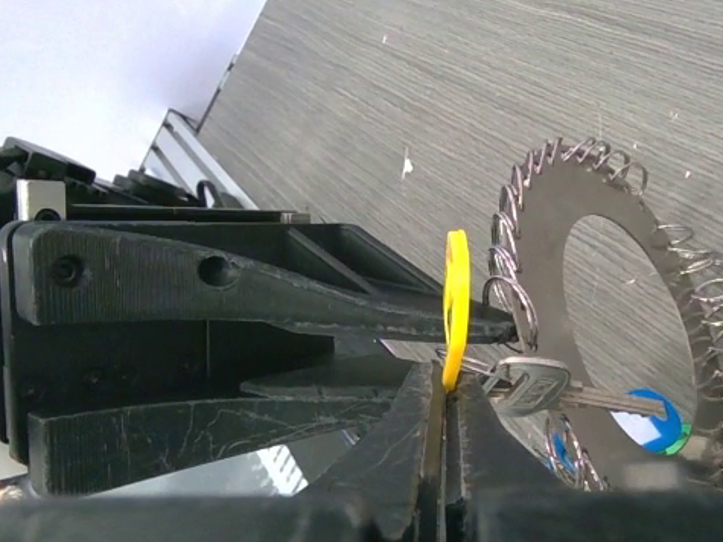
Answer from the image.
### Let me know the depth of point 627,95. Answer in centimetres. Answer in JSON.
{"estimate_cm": 32.8}

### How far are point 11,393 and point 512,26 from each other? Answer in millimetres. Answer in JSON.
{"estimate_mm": 347}

